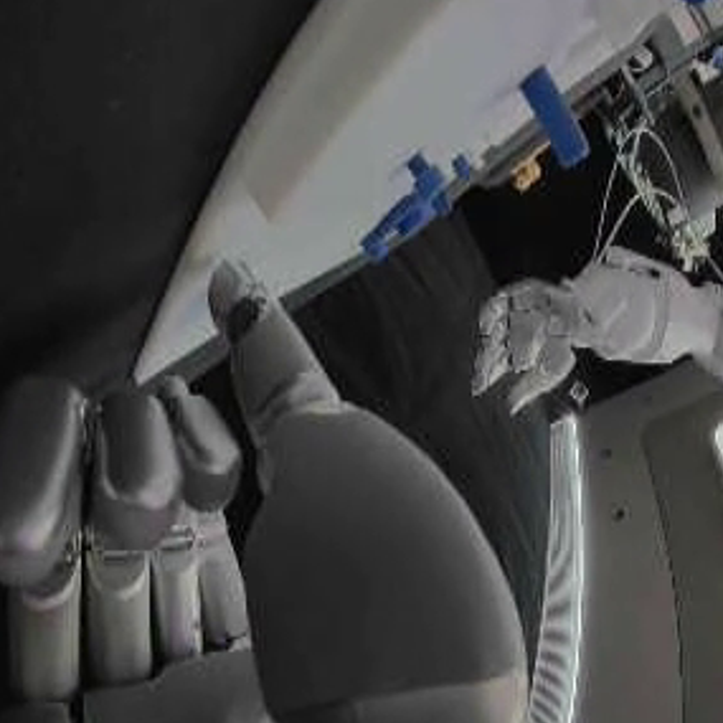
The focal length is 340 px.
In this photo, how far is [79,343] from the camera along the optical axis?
0.293 feet

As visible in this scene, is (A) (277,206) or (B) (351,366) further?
(B) (351,366)

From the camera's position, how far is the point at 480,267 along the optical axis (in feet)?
8.87

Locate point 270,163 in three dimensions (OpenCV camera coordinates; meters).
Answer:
(-0.020, -0.040, 0.079)

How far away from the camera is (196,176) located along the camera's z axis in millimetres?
80

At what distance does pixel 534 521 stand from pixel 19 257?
2.07m

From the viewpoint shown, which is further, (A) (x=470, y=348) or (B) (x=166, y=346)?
(A) (x=470, y=348)

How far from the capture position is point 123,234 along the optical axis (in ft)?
0.24

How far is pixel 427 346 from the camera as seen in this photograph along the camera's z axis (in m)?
1.35

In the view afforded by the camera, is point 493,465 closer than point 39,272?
No

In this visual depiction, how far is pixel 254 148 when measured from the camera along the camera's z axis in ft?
0.24

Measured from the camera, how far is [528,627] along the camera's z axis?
1.27 m

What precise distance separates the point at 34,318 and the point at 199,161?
2.14 inches

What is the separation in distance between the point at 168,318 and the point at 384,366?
0.95 m

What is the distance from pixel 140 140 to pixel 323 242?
6.34 inches

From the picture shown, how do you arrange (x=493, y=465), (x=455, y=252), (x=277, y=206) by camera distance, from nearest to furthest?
(x=277, y=206), (x=493, y=465), (x=455, y=252)

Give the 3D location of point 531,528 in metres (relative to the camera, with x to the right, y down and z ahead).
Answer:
(0.923, 0.634, 1.637)

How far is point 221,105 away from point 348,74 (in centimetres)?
2.8

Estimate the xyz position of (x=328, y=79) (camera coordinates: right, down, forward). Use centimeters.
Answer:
(-0.3, -4.5, 6.2)

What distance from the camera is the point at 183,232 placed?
0.10m

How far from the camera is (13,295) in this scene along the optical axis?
0.162 ft

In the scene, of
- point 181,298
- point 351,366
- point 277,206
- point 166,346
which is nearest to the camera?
point 277,206
